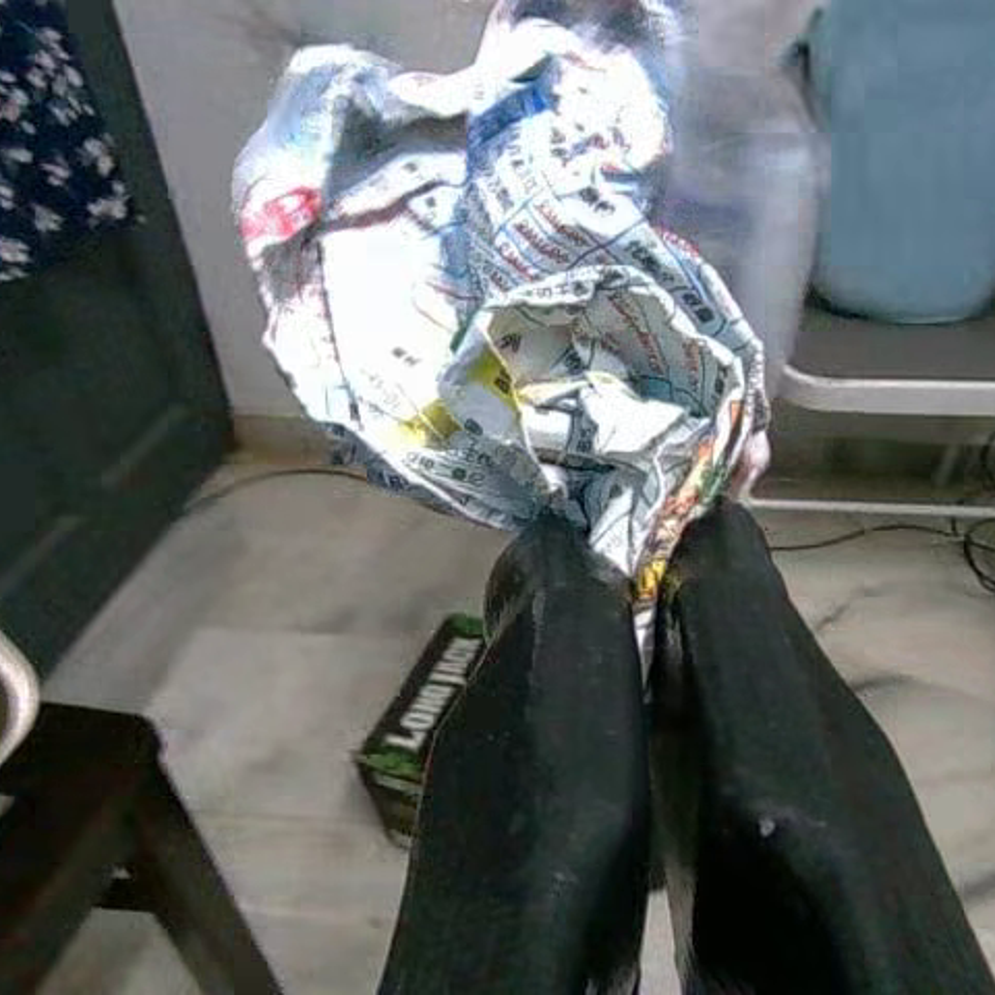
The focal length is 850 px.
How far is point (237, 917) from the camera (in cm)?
67.9
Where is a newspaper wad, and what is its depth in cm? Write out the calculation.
Location: (517, 351)
Opposite edges: (293, 387), (725, 286)
Size in pixels = √((725 − 293)² + (387 − 286)²) = 444 px
Physical size ≈ 5.1 cm
Distance from the camera = focal length × physical size / size in pixels = 850 × 5.1 / 444 = 9.8 cm
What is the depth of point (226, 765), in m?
0.984
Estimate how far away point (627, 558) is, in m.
0.078
